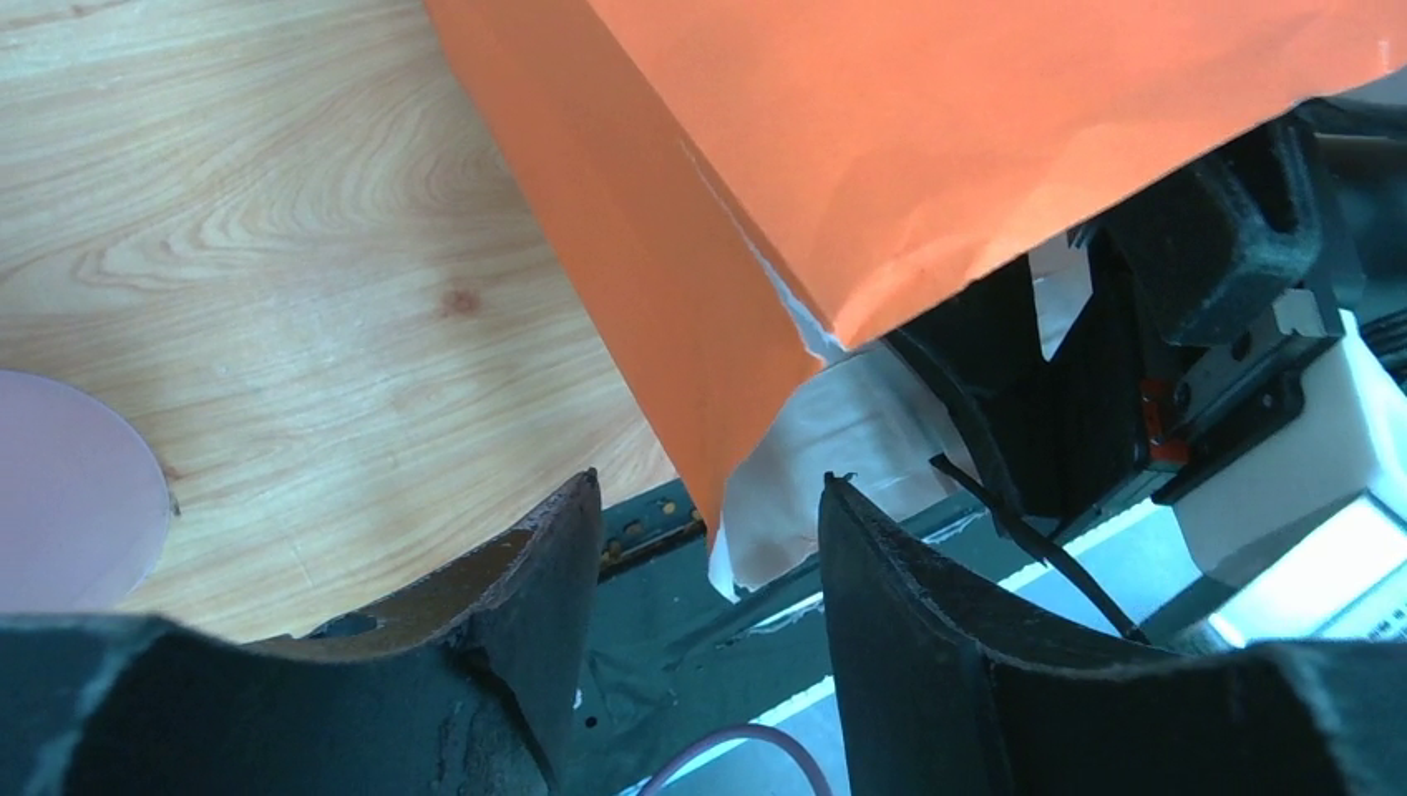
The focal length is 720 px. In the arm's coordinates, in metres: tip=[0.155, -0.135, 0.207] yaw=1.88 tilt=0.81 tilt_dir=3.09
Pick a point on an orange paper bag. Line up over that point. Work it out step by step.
Orange paper bag: pixel (916, 166)
Going straight down, the gripper lands at: (559, 381)
Gap right in the image ≈ 0.010 m
Gap up in the image ≈ 0.058 m
Image right, in the arm's axes = (cos(yaw), sin(yaw)) = (cos(1.88), sin(1.88)) = (-0.304, 0.953)
Image up, in the arm's axes = (-sin(yaw), cos(yaw)) = (-0.953, -0.304)
Move = gap right · image right + gap up · image up = 0.010 · (-0.304, 0.953) + 0.058 · (-0.953, -0.304) = (-0.058, -0.008) m
Target = tip + move = (0.155, -0.135) + (-0.058, -0.008) = (0.097, -0.143) m
Distance to move = √((-0.058)² + (-0.008)²) = 0.059 m
Lined up before moving (within 0.02 m)? 0.059 ≥ 0.02, so no
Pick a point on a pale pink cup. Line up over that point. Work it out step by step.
Pale pink cup: pixel (85, 501)
Going straight down, the gripper lands at: (559, 381)
Gap right in the image ≈ -0.179 m
Gap up in the image ≈ -0.040 m
Image right, in the arm's axes = (cos(yaw), sin(yaw)) = (cos(1.88), sin(1.88)) = (-0.304, 0.953)
Image up, in the arm's axes = (-sin(yaw), cos(yaw)) = (-0.953, -0.304)
Move = gap right · image right + gap up · image up = -0.179 · (-0.304, 0.953) + (-0.040) · (-0.953, -0.304) = (0.093, -0.158) m
Target = tip + move = (0.155, -0.135) + (0.093, -0.158) = (0.248, -0.293) m
Distance to move = √(0.093² + (-0.158)²) = 0.183 m
Lined up before moving (within 0.02 m)? 0.183 ≥ 0.02, so no
